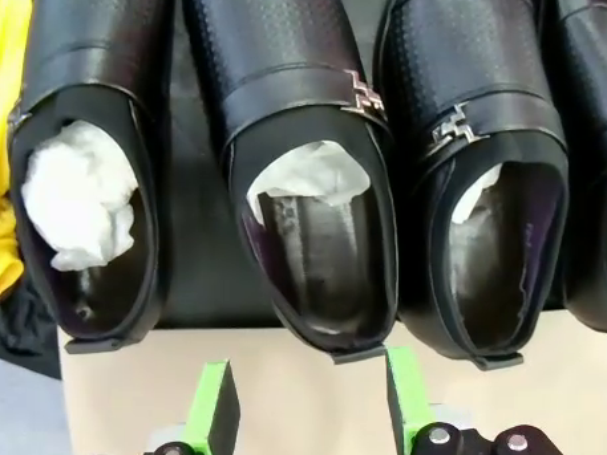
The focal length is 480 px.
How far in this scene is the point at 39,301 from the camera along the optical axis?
0.703m

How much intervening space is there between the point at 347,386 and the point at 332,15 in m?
0.277

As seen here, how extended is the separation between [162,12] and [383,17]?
0.129 m

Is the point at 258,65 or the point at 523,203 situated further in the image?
the point at 523,203

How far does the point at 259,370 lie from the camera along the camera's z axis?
0.363m

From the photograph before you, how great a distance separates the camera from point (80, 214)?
0.216m

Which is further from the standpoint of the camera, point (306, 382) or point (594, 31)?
point (306, 382)

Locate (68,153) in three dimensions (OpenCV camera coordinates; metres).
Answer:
(-0.108, -0.035, 0.203)

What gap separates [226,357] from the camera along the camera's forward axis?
36.1cm

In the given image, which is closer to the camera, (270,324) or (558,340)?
(270,324)

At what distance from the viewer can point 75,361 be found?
346mm

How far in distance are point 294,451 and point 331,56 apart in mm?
304

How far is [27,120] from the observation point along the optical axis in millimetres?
187

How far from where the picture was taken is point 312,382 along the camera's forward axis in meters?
0.368

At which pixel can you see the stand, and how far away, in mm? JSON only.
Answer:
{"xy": [199, 242], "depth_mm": 292}

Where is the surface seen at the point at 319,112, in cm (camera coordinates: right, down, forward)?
(0.6, -4.7, 19.2)

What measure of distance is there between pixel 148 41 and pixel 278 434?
301 millimetres

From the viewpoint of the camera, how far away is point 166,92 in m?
0.235
